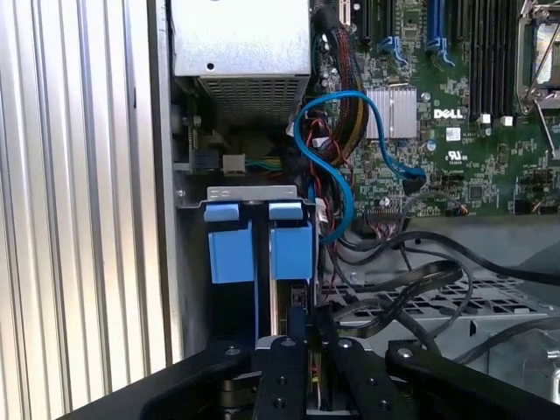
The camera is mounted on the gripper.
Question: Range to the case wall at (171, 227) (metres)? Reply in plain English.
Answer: It's about 0.159 m away.

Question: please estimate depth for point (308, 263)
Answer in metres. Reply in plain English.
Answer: 0.175 m.

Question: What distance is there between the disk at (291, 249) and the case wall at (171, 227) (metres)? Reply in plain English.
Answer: Around 0.059 m, point to point.

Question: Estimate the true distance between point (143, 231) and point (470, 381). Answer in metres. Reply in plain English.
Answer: Looks like 0.287 m.

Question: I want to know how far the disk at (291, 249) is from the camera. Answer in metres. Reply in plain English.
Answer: Roughly 0.174 m from the viewpoint.

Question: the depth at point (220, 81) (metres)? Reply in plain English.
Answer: Somewhere near 0.164 m.

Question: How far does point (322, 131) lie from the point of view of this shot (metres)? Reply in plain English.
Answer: It's about 0.267 m away.

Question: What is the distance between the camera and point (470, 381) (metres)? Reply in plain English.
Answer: The depth is 0.084 m.

